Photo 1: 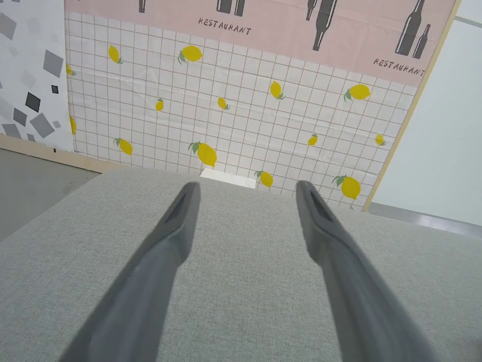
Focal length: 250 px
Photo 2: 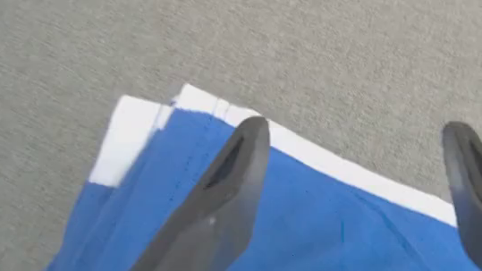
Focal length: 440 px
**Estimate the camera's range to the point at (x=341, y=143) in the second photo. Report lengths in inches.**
around 8.4in

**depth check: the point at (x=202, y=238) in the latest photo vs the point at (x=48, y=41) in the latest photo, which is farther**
the point at (x=48, y=41) in the latest photo

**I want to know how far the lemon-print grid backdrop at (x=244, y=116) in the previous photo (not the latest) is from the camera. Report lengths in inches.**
around 34.7in

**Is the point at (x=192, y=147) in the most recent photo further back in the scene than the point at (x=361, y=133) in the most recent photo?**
no

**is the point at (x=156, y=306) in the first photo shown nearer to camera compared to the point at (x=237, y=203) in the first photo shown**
yes

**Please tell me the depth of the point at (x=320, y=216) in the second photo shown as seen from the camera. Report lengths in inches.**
around 6.8in

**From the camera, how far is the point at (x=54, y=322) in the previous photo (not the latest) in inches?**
around 7.9in

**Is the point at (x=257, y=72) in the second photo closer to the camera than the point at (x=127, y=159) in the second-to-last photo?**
yes

